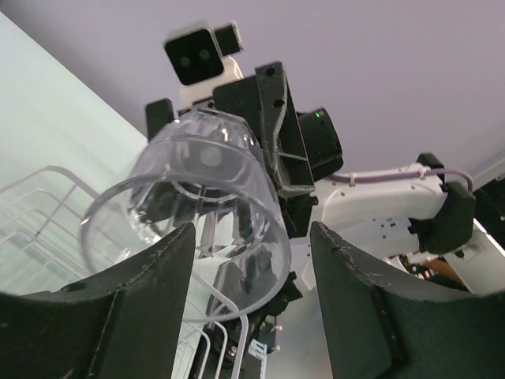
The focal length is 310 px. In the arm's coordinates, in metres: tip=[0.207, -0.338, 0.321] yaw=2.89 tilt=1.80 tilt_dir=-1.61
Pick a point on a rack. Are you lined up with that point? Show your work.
Rack: at (44, 204)
Going straight down, the gripper lands at: (239, 238)
Gap right in the image: about -0.114 m
Gap up in the image: about 0.234 m
Image right, in the arm's axes = (cos(yaw), sin(yaw)) = (cos(2.89), sin(2.89)) = (-0.969, 0.249)
Image up, in the arm's axes = (-sin(yaw), cos(yaw)) = (-0.249, -0.969)
Move = gap right * image right + gap up * image up = -0.114 * (-0.969, 0.249) + 0.234 * (-0.249, -0.969) = (0.052, -0.255) m
New position = tip + move = (0.207, -0.338) + (0.052, -0.255) = (0.259, -0.593) m
Length of the move = sqrt(0.052^2 + (-0.255)^2) = 0.260 m
Lined up (within 0.02 m)? 0.260 >= 0.02, so no
